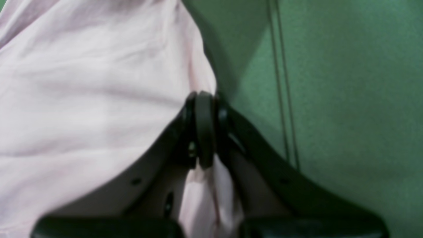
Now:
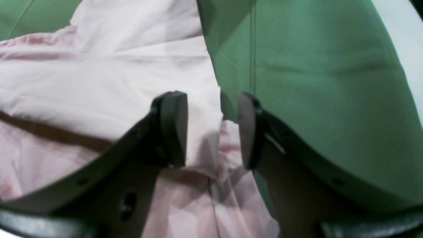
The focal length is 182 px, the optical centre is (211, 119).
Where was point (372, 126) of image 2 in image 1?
out of view
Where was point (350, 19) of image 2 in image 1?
out of view
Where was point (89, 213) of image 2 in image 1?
on the gripper
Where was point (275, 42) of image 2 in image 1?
[340, 89]
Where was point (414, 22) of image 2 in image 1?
out of view
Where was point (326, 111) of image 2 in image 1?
out of view
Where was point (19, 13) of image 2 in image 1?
out of view
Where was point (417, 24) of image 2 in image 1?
out of view
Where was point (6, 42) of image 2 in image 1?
out of view
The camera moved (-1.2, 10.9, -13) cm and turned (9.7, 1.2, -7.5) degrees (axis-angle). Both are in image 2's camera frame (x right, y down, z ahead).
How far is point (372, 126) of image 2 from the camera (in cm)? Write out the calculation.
Match in image 1: out of view, so can't triangulate
Depth ≈ 18.1 cm
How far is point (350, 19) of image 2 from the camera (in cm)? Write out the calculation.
Match in image 1: out of view, so can't triangulate
Depth ≈ 23.4 cm
